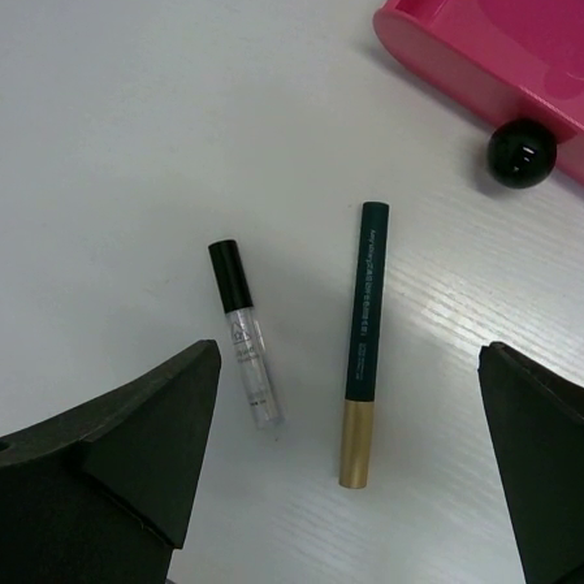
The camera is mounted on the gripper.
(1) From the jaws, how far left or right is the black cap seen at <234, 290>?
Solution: 5.4 centimetres to the left, roughly.
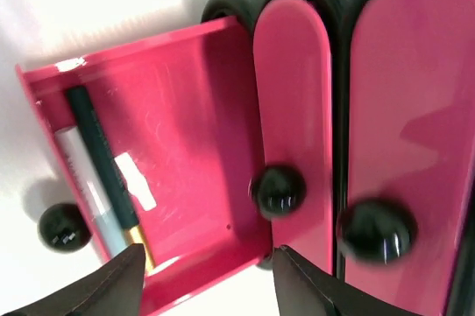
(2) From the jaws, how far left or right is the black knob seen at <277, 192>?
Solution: 3.5 centimetres to the right, roughly.
